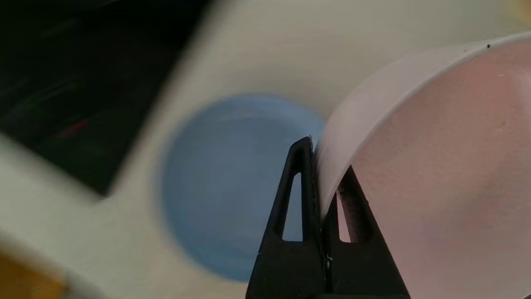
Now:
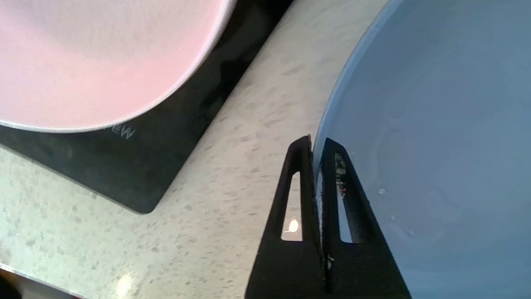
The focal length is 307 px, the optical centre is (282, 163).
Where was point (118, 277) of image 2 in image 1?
[83, 257]
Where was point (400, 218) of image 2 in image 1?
[237, 206]
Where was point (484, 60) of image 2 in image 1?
[255, 122]
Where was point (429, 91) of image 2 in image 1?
[234, 137]
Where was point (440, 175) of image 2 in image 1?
[254, 179]
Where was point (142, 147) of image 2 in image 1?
[104, 171]
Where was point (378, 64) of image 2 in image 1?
[205, 125]
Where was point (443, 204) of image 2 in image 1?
[261, 197]
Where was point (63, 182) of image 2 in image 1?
[61, 194]
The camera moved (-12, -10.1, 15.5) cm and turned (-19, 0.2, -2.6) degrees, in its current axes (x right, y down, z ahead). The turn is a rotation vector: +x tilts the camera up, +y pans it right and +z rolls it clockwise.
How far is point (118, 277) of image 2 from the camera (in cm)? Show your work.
Same point in image 1: (83, 257)
Lens distortion: small
Corrected for the turn = (83, 257) rotated by (19, -0.2, 2.6) degrees = (88, 144)
Shift in y = 144 - 277 = -133 px
Pixels from centre = 144 - 163 = -19 px
Depth = (focal length * move down - pixels from centre * move ahead) / shift = (307 * (-10.1) - (-19) * 15.5) / (-133) = (-3100.7 - (-294.5)) / (-133) = -2806.2 / (-133) = 21.1 cm
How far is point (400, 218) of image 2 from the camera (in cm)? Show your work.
Same point in image 1: (237, 206)
Lens distortion: small
Corrected for the turn = (237, 206) rotated by (19, -0.2, 2.6) degrees = (236, 101)
Shift in x = 236 - 400 = -164 px
Pixels from centre = 236 - 282 = -46 px
Depth = (focal length * move right - pixels from centre * move ahead) / shift = (307 * (-12) - (-46) * 15.5) / (-164) = (-3684 - (-713)) / (-164) = -2971 / (-164) = 18.1 cm
